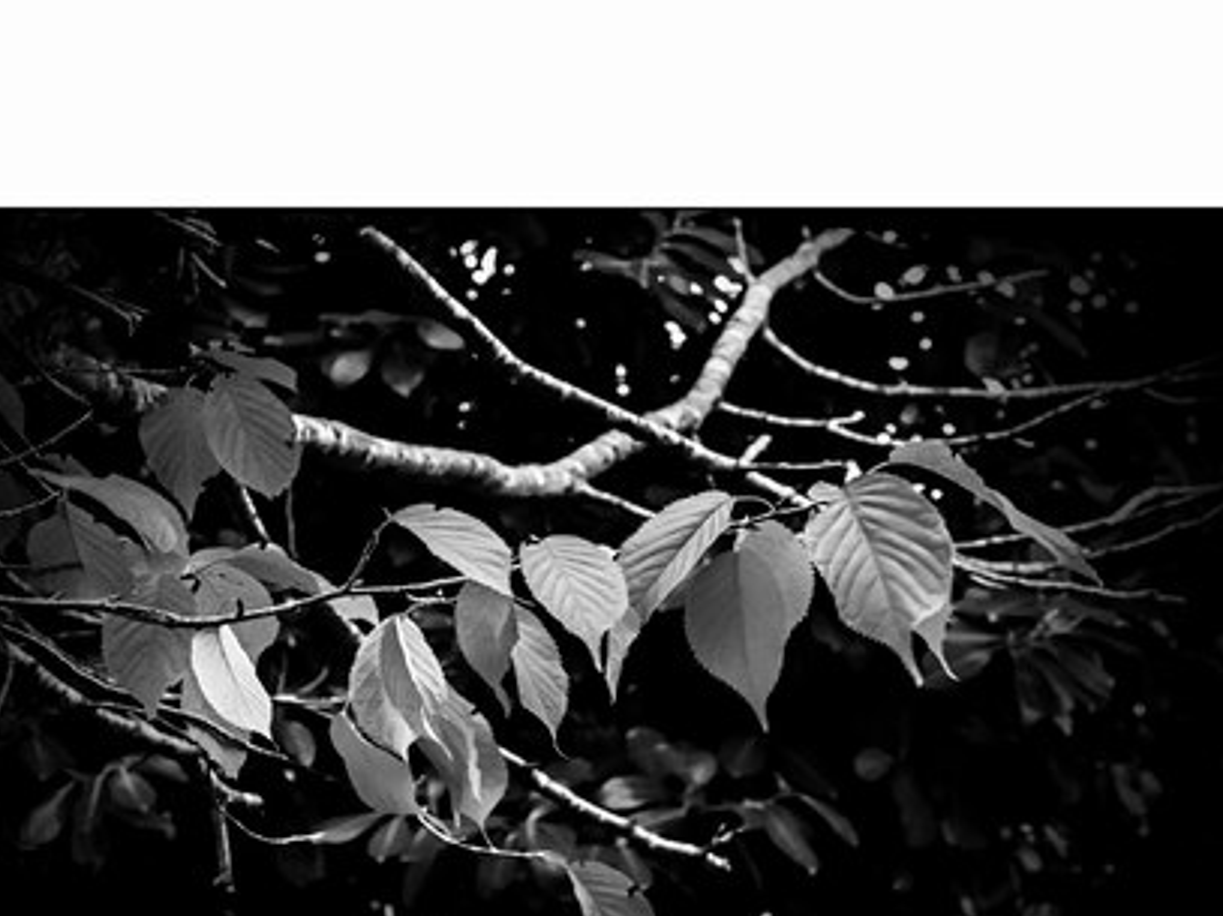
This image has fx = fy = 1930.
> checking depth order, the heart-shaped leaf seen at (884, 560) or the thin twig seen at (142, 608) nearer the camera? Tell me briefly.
The heart-shaped leaf, by the look of it.
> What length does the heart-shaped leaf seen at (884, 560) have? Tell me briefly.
Roughly 0.090 m.
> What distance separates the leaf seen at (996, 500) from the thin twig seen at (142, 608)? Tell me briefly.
approx 0.432 m
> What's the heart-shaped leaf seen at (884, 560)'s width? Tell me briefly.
That'd be about 0.056 m.
